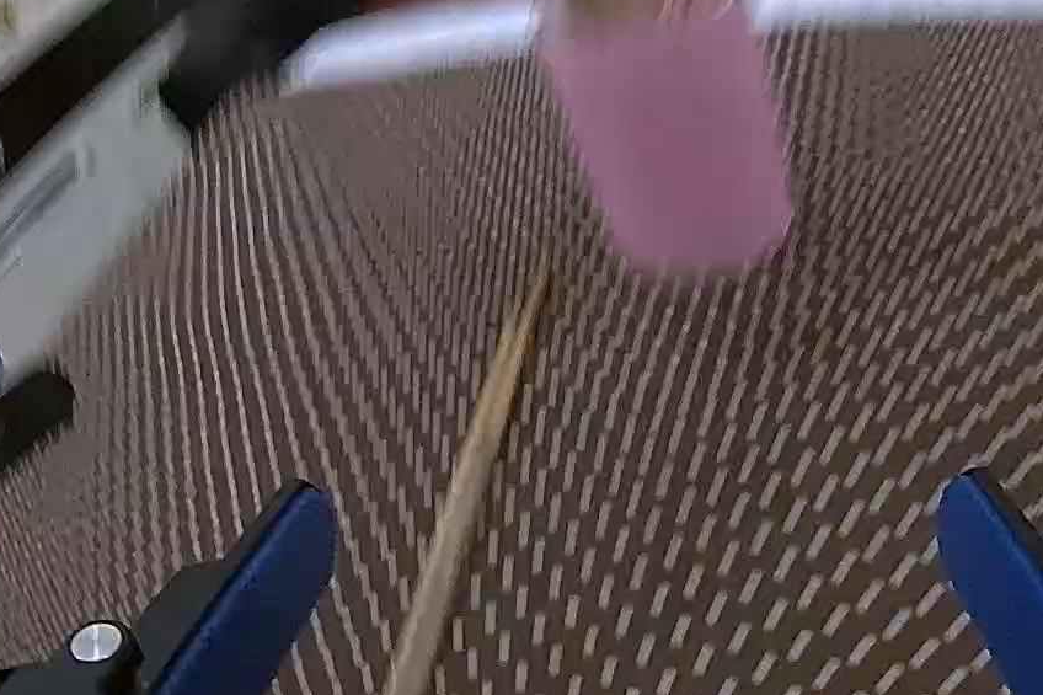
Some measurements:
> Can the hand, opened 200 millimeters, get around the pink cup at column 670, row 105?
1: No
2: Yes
2
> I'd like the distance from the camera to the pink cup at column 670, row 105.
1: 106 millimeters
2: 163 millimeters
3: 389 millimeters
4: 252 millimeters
4
